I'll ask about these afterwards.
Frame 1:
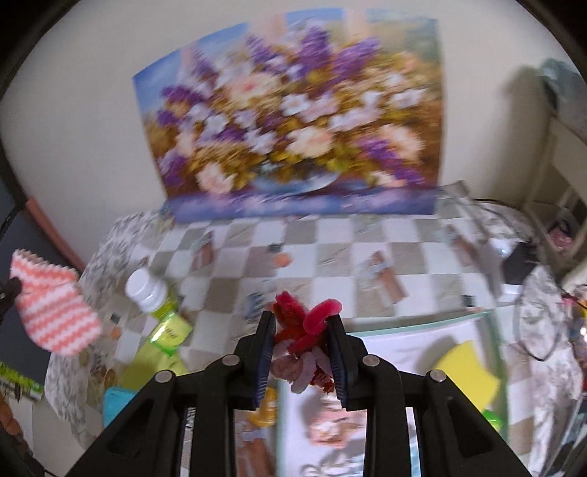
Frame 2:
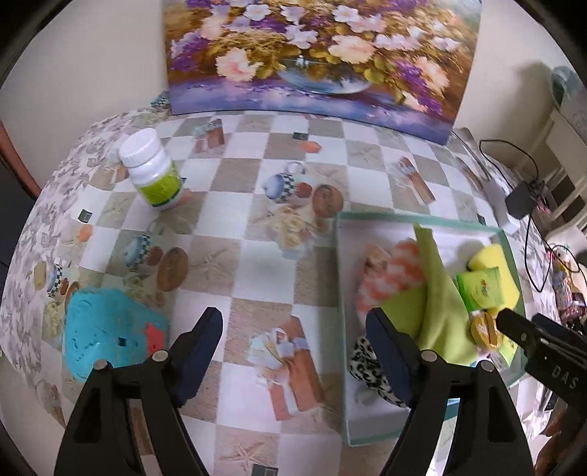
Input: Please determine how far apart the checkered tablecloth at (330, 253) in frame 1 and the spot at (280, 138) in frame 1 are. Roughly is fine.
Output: 22 centimeters.
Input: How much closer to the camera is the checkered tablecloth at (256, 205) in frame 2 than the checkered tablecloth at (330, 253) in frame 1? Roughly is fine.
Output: 10 centimeters.
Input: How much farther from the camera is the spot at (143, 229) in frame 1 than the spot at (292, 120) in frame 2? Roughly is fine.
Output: 18 centimeters.
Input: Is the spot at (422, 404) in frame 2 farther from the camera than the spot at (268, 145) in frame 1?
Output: No.
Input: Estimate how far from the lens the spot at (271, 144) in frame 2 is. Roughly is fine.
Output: 32 centimeters.
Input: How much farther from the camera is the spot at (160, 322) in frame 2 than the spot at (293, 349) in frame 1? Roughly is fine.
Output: 8 centimeters.
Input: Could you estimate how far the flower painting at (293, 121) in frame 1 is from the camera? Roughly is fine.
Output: 33 centimeters.
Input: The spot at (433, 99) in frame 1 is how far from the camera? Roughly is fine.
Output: 25 centimeters.
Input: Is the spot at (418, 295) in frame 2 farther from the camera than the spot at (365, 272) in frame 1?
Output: No.
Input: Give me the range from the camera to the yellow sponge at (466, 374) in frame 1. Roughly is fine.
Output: 19 centimeters.
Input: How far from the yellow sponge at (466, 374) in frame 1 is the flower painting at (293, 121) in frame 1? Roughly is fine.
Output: 45 centimeters.
